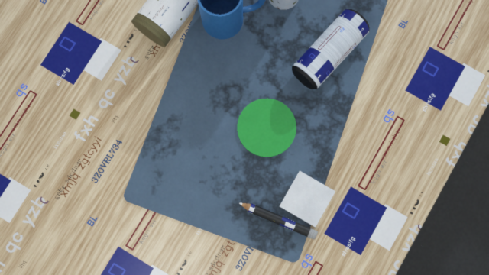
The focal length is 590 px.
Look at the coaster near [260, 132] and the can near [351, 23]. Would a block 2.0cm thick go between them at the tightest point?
Yes.

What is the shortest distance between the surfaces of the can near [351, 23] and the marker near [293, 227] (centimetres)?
20.3cm.

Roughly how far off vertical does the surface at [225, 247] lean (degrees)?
90°.

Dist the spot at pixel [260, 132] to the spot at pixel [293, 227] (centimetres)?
15.8cm.

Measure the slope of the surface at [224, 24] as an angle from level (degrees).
90°.

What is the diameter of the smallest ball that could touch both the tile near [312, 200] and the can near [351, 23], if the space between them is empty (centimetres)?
13.0cm.

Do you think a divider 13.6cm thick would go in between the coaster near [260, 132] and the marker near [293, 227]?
No.

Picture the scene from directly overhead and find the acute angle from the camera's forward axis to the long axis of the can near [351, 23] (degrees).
43°.

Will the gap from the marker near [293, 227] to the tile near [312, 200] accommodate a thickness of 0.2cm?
Yes.

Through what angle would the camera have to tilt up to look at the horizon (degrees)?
81°.

